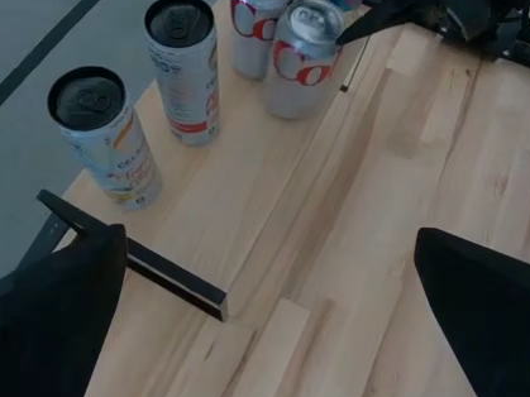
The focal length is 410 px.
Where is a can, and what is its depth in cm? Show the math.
Location: (305, 54)
Opposite edges: (272, 53), (336, 63)
Size in the image = √((336 − 272)² + (63 − 53)²) = 65 px
Real size ≈ 6.2 cm
Depth = focal length × real size / size in the image = 410 × 6.2 / 65 = 39.1 cm
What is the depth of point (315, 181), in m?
0.596
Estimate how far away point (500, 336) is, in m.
0.078
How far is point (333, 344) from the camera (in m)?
0.504
